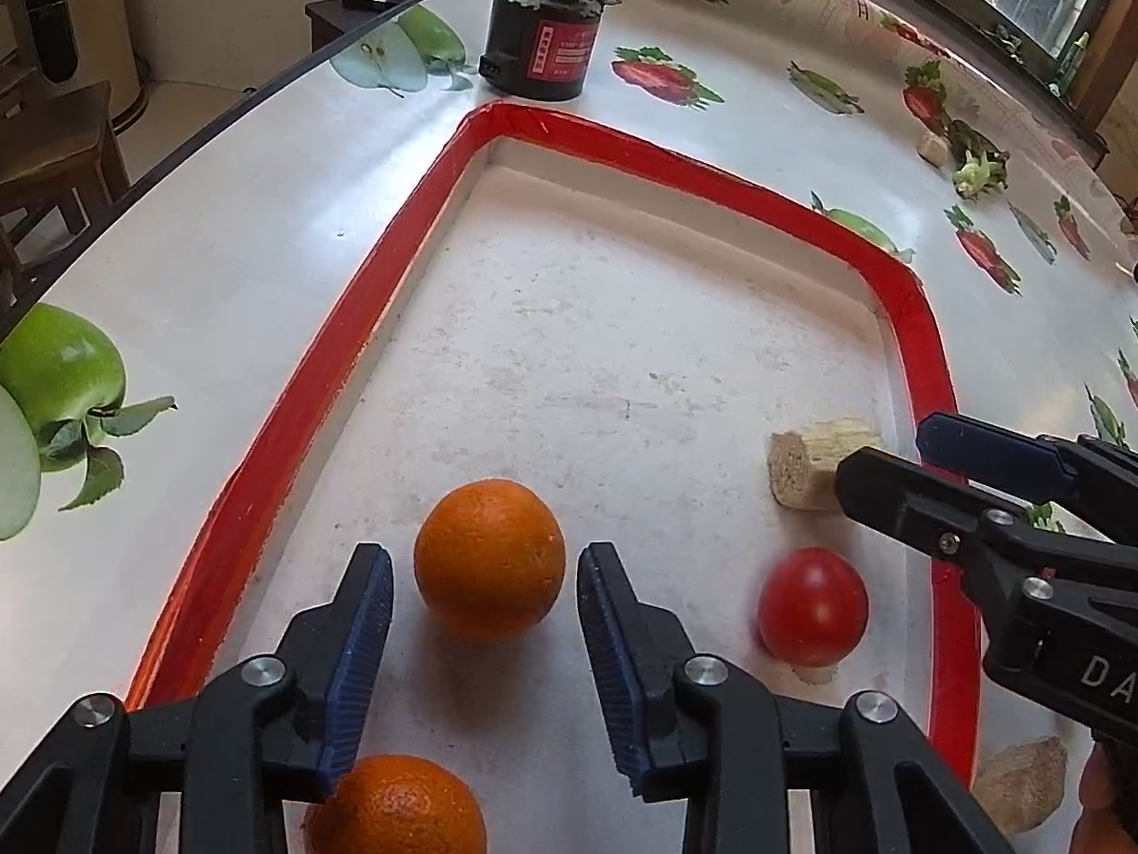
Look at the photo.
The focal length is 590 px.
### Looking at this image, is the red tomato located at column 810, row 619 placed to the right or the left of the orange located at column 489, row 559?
right

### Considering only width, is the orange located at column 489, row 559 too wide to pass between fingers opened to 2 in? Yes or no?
No.

